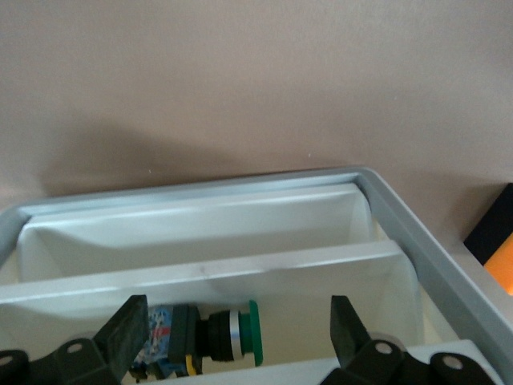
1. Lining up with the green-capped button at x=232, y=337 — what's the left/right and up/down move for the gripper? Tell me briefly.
About 0.5 cm left and 2.0 cm down.
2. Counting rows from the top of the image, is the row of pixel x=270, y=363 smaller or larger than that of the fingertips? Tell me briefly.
The row number is larger for pixel x=270, y=363.
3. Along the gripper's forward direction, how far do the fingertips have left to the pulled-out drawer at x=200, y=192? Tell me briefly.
7.5 cm from the fingertips.
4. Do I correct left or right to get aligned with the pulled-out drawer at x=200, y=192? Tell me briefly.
Left!
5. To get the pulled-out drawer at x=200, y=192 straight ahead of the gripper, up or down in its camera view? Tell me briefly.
Should be up.
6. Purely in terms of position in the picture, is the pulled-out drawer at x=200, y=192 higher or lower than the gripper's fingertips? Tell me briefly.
The pulled-out drawer at x=200, y=192 is higher in the picture.
